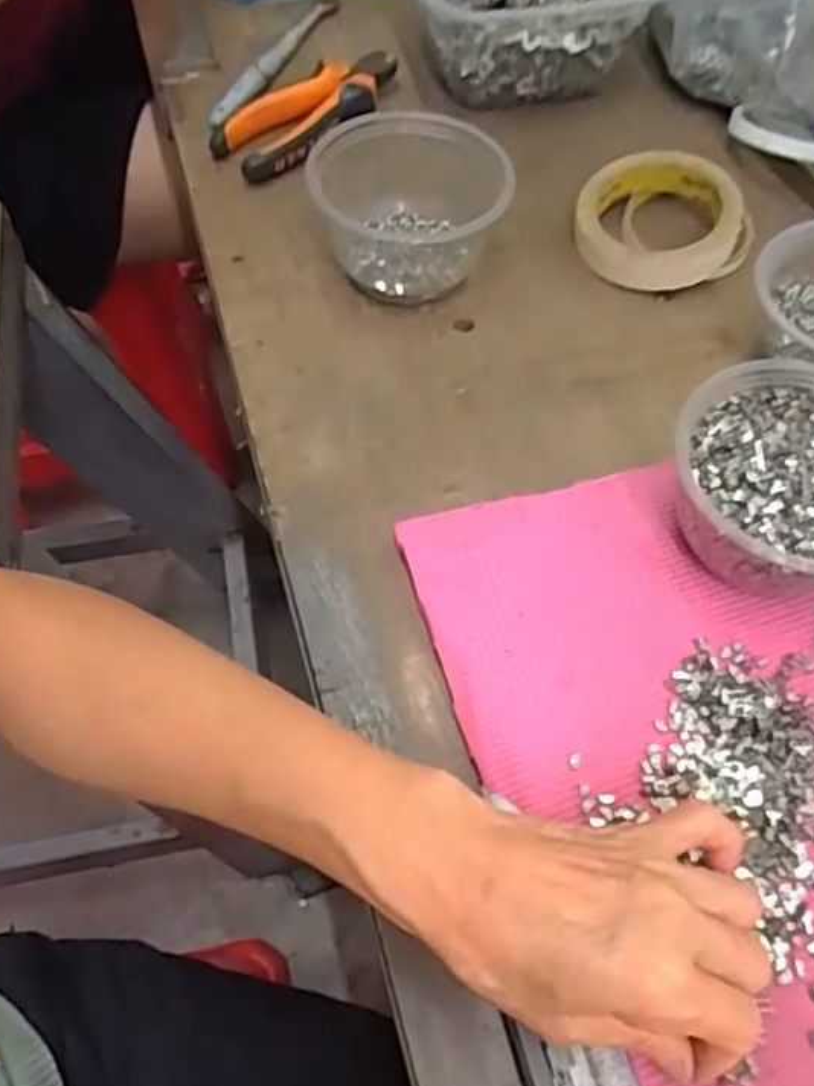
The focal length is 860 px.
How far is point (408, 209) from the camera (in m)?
0.482
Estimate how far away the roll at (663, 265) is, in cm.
54.3
